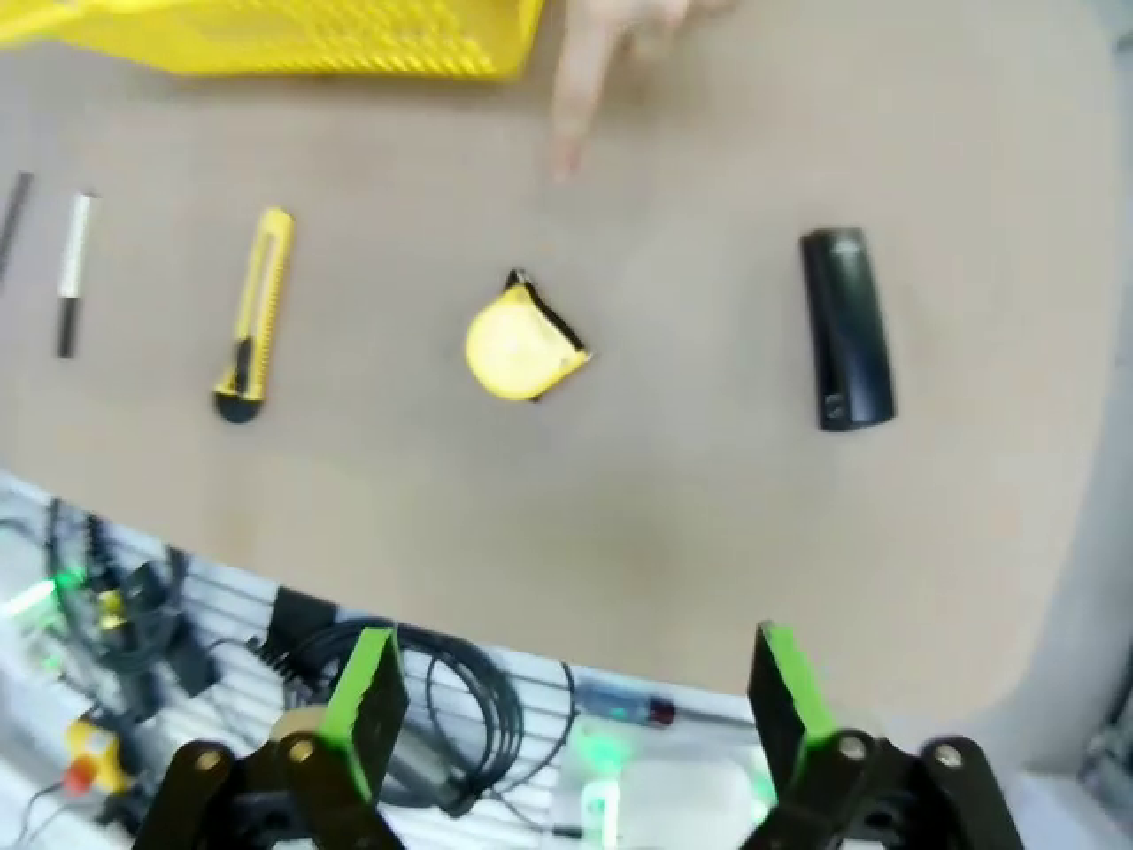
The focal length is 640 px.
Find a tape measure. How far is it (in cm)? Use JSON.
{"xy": [523, 346], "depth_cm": 35.7}
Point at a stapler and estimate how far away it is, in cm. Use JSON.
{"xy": [845, 326], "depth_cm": 31.7}
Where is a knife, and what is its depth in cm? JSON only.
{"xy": [255, 312], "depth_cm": 38.4}
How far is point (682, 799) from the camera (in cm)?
50.0
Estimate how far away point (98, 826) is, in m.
0.599
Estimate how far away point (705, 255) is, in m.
0.364
